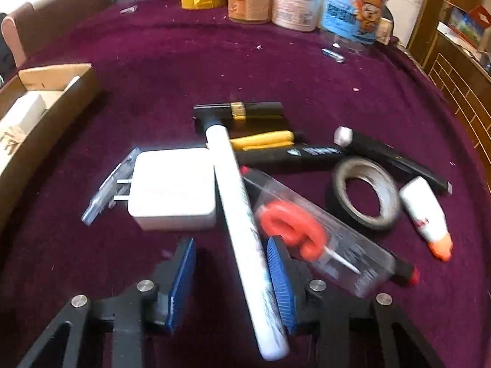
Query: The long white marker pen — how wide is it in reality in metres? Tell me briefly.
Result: Close to 0.015 m.
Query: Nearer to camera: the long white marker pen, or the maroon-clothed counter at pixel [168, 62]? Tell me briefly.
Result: The long white marker pen is the nearer one.
